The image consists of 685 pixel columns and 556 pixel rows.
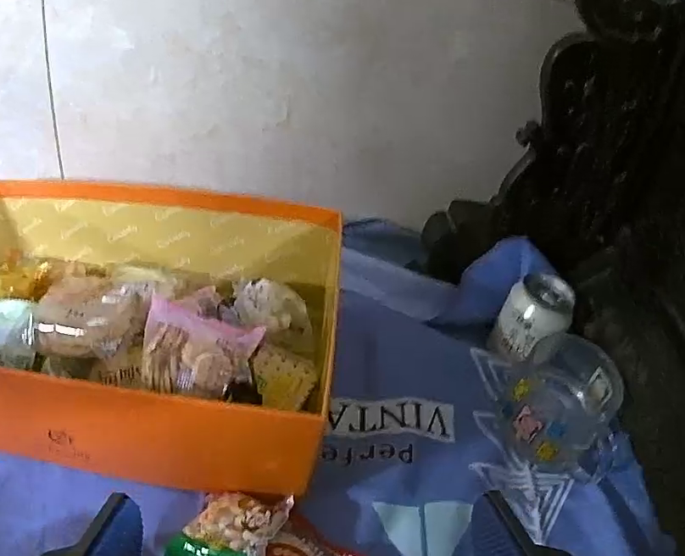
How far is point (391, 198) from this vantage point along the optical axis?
0.558 m

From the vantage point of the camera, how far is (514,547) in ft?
0.281

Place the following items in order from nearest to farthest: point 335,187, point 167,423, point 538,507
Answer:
point 167,423
point 538,507
point 335,187

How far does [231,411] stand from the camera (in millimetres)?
271

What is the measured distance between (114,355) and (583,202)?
43.6 cm

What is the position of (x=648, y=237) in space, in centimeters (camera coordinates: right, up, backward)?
(29.9, 5.0, -44.6)

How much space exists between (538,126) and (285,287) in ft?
0.863

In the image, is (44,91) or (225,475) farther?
(44,91)

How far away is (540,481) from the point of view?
0.393 m

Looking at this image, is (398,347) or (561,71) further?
(398,347)

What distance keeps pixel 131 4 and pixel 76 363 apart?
0.314m

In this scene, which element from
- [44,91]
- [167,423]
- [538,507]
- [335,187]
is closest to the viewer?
[167,423]

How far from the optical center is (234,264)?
47.6 cm

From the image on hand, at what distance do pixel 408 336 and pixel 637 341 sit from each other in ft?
0.709

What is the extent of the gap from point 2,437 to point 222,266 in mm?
250

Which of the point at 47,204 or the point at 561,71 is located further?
the point at 47,204

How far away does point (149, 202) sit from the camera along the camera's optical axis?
0.436 metres

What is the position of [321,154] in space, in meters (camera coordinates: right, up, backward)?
(-0.020, 0.126, -0.517)

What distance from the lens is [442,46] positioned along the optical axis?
0.451m

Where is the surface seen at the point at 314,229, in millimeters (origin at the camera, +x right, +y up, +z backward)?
(-24, 43, -450)

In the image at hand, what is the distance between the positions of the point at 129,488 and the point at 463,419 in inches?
10.95

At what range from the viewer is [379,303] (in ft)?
1.629

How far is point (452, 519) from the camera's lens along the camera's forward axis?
34.5 cm
